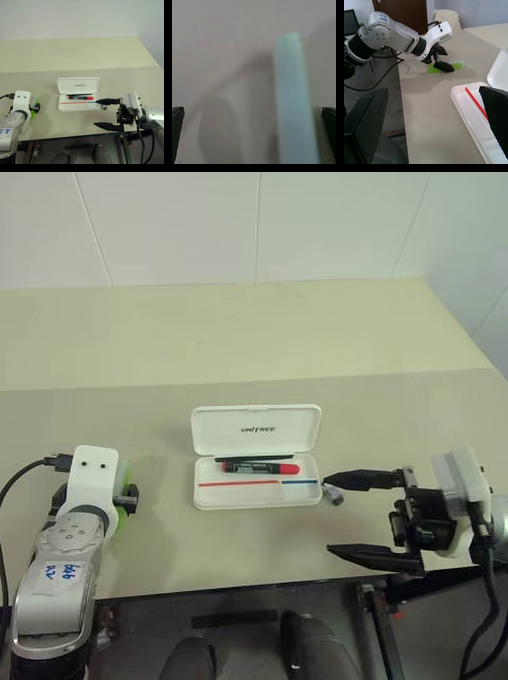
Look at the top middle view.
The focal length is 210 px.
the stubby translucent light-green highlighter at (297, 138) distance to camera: 9.1 cm
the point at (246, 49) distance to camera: 12.2 cm
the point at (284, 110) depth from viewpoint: 9.9 cm
